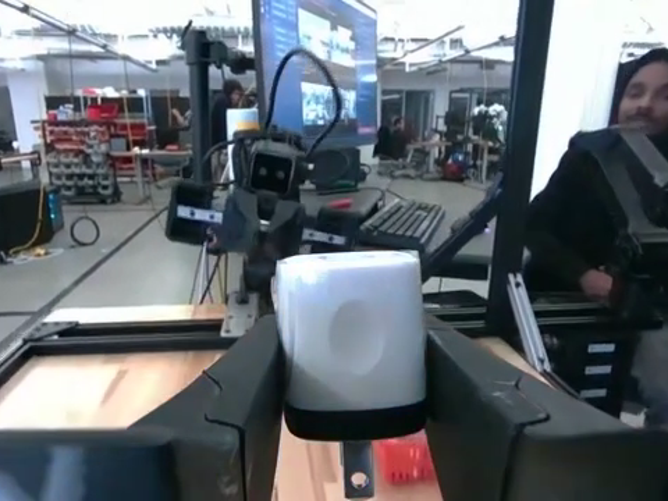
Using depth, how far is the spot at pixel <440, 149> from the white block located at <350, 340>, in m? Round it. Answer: Around 5.14 m
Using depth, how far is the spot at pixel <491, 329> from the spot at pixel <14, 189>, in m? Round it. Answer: Around 4.14 m
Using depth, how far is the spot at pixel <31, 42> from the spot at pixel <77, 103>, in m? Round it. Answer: Around 0.66 m
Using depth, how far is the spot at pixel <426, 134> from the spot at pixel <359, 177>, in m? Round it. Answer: Around 3.87 m
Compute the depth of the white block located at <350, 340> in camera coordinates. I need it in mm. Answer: Around 88 mm
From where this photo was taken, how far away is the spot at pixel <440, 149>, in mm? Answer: Around 4977 mm
